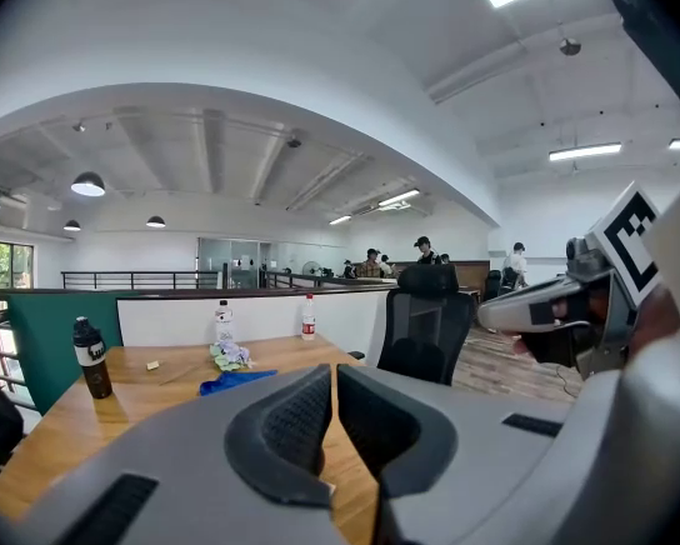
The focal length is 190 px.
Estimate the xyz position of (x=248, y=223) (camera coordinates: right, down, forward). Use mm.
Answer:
(-2598, -1418, 4920)

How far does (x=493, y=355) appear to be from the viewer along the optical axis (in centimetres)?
208.9

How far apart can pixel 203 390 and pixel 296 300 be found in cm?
59.0

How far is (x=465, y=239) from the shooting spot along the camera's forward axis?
3.933 m

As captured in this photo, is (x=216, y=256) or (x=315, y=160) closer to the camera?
(x=315, y=160)

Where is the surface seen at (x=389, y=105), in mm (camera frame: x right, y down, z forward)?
(487, -1575, 1424)

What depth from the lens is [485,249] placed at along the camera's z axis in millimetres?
3594

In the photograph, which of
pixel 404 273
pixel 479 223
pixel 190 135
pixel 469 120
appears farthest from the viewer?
pixel 479 223

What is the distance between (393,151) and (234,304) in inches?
64.63

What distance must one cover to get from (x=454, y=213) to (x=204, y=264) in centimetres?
667.1

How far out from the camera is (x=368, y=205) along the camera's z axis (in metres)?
4.875

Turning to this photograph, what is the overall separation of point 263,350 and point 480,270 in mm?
4562

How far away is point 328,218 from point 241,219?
2.477m

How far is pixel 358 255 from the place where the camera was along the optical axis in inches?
209.10

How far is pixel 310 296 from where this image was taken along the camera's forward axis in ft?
2.914

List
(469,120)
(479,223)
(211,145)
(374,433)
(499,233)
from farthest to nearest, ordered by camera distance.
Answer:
(479,223)
(499,233)
(211,145)
(469,120)
(374,433)

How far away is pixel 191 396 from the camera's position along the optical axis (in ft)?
1.187

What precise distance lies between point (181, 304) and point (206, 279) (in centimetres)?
503.6

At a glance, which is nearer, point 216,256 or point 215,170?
point 215,170

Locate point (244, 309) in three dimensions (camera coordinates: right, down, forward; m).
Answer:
(-0.430, 0.167, 0.781)

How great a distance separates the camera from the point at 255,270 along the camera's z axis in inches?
203.34

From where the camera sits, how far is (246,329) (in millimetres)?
790

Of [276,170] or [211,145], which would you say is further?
[276,170]
